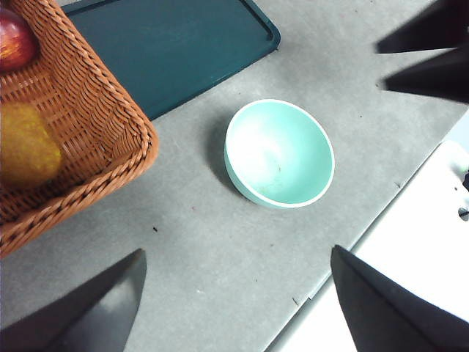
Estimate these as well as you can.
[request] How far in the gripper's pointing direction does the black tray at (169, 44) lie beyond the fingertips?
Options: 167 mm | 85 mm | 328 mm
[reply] 328 mm
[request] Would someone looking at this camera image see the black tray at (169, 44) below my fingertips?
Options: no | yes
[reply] no
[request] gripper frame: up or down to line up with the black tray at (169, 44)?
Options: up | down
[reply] up
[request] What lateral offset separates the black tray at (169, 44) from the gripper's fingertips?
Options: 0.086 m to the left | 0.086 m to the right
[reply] 0.086 m to the left
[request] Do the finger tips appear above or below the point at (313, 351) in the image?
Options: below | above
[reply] above
